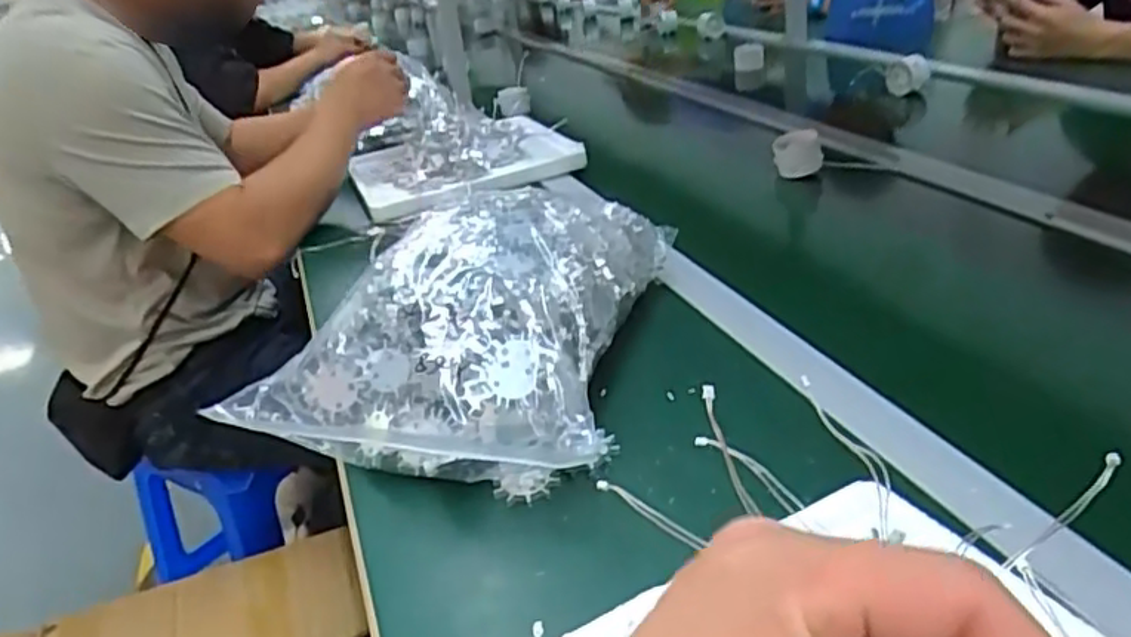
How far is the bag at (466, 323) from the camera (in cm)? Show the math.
Edges: (204, 413), (673, 230)
Physical span ≈ 37.2 cm
Apparent span = √((673 − 204)² + (413 − 230)²) = 503 px
Focal length ≈ 830 px
Depth = focal length × physical span / apparent span = 830 × 37.2 / 503 = 61.4 cm
